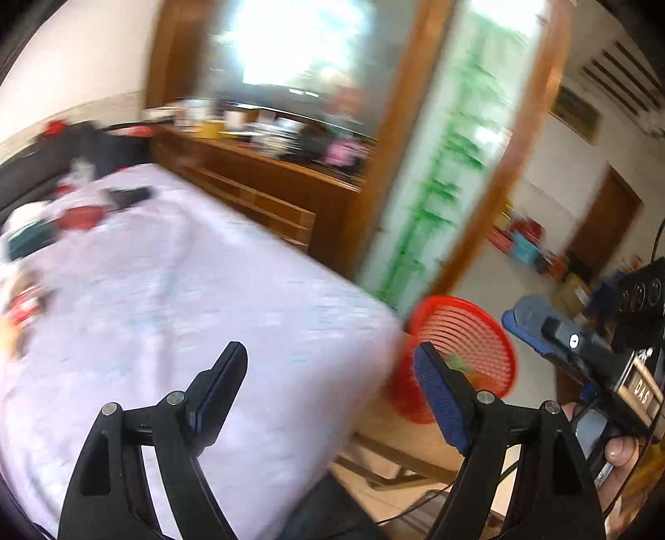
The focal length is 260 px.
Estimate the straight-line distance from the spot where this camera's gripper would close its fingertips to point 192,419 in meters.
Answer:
0.081

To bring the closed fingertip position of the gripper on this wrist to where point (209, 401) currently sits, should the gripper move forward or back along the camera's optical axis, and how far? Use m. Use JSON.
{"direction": "back", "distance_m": 0.059}

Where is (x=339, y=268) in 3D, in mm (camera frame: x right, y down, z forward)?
(24, -23, 719)

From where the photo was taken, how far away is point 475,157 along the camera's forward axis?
50.3 centimetres

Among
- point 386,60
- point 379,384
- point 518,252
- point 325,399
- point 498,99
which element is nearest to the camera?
point 325,399

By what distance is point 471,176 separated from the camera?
1.748 ft

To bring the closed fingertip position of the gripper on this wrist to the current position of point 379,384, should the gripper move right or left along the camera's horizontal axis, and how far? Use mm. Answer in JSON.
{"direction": "right", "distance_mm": 71}

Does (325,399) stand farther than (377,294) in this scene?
No

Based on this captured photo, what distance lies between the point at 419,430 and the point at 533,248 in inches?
144.74

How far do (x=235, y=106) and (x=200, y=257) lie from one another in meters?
0.677

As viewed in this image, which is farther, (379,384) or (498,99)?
(498,99)

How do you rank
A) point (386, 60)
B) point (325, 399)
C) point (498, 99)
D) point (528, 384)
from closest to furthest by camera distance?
point (325, 399), point (498, 99), point (386, 60), point (528, 384)

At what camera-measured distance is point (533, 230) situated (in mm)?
2810

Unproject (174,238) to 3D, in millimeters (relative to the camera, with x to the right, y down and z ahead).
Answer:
(-299, -73, 421)

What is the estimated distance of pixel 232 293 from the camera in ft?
1.208

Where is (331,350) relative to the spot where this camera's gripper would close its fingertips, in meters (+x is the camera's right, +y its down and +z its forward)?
(0.001, 0.065, 0.204)

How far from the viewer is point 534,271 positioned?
2876 millimetres

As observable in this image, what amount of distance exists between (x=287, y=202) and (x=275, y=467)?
62.2 cm

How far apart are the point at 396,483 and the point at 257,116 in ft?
4.416

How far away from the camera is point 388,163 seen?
0.505 meters

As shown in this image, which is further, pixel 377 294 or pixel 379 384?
pixel 377 294

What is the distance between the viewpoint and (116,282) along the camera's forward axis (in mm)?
310

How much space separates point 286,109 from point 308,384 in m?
0.807

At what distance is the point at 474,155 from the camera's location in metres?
0.504

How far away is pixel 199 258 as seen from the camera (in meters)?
0.400

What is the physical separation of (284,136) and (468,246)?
1.761 ft

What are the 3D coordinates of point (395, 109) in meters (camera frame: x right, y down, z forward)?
(0.133, -0.343, 0.433)
